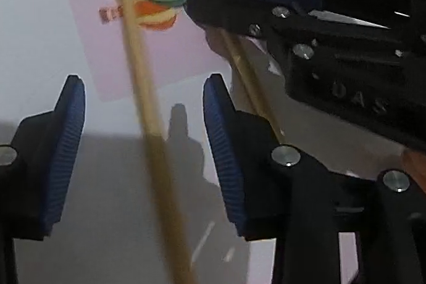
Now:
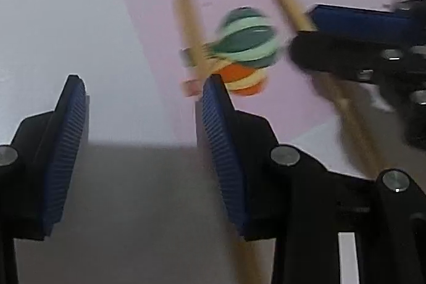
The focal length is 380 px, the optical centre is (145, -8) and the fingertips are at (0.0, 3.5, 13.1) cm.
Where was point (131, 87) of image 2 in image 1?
[50, 13]
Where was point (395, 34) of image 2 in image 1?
out of view
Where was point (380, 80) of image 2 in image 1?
[268, 35]
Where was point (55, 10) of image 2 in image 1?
out of view
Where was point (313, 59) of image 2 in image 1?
[208, 13]
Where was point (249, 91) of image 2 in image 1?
[162, 25]
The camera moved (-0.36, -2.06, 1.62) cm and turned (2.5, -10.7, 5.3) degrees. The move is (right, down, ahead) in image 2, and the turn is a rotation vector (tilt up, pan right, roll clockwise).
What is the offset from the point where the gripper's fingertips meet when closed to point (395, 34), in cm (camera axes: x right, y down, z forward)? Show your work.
In image 1: out of view, so can't triangulate
Depth ≈ 14.2 cm
Right of the camera ≈ 11.2 cm
Down from the camera ≈ 1.8 cm
From the fingertips = (right, down, depth) - fingertips = (11.2, 1.8, 14.2) - (0.0, 3.5, 13.1) = (11.2, -1.7, 1.1) cm
Between the fingers? no
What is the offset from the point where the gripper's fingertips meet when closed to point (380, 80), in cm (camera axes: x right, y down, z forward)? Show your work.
In image 1: (268, 35)
Lens distortion: too large to triangulate
Depth ≈ 12.1 cm
Right of the camera ≈ 8.9 cm
Down from the camera ≈ 3.3 cm
From the fingertips = (right, down, depth) - fingertips = (8.9, 3.3, 12.1) - (0.0, 3.5, 13.1) = (8.9, -0.2, -1.0) cm
Between the fingers? no
